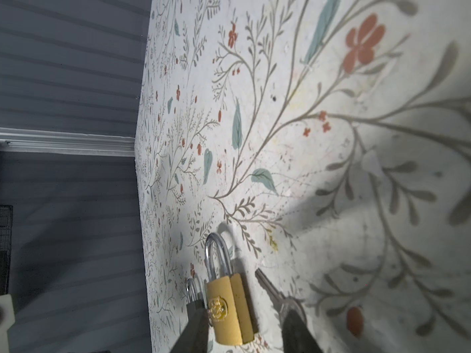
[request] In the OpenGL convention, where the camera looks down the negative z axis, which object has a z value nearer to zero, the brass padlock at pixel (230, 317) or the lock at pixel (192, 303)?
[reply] the brass padlock
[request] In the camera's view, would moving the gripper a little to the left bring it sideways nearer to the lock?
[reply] yes
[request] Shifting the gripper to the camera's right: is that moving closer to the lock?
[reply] no
